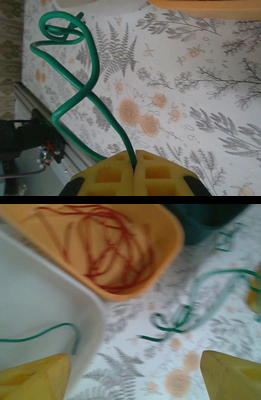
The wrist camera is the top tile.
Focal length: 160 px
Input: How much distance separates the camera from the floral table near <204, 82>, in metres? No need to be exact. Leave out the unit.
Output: 0.17
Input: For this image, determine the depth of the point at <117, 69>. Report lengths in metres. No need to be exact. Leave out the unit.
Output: 0.25
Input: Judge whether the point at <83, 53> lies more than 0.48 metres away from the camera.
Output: no
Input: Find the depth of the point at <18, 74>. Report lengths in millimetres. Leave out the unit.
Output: 614
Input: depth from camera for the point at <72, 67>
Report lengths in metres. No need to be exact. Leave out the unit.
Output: 0.33
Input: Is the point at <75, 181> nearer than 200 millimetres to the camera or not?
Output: yes
